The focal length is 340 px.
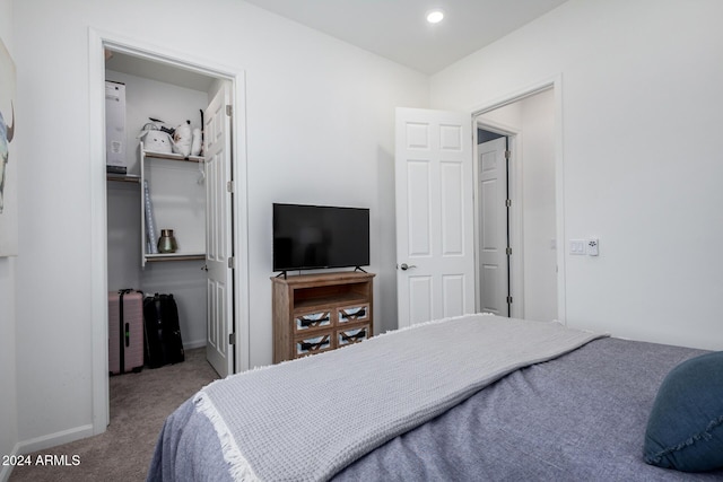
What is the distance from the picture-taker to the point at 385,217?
335 cm

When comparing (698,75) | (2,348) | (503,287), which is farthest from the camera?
(503,287)

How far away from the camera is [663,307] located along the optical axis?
6.79ft

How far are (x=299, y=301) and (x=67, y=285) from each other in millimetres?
1433

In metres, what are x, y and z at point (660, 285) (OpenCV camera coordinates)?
(1.82, 0.27, 2.08)

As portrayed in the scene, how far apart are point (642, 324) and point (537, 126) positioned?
254cm

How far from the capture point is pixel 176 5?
7.50 ft

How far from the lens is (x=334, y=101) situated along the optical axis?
119 inches

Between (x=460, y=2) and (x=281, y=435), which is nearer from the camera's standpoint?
(x=281, y=435)

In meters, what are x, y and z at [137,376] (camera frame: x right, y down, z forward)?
(-1.90, 1.15, 2.90)

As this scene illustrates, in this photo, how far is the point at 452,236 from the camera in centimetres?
315

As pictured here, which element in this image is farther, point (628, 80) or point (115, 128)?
point (115, 128)

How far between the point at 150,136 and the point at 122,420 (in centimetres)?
244

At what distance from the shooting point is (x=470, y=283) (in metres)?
3.18

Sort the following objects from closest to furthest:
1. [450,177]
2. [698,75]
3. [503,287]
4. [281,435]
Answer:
[281,435] < [698,75] < [450,177] < [503,287]

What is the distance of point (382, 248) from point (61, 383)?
2451 millimetres

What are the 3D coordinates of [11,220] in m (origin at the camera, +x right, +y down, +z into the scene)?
(-1.67, -0.10, 1.63)

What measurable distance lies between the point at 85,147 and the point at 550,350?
2605 mm

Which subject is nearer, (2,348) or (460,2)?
(2,348)

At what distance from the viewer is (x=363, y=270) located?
3.04 meters

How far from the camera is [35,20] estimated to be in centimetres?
186

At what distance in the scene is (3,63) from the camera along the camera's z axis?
5.06 ft

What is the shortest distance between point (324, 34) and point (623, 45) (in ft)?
7.27
